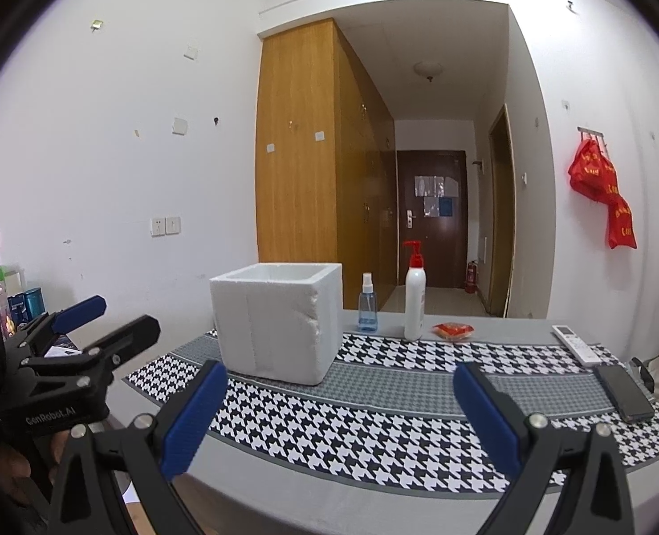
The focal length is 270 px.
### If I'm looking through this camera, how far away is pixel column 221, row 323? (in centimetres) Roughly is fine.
41 cm.

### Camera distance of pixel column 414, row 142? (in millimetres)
3626 mm.

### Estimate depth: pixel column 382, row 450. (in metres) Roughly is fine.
0.24 m.

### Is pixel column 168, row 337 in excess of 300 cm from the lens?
No.

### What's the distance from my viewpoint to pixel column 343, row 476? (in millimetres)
211 mm.

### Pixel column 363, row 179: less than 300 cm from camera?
Yes.

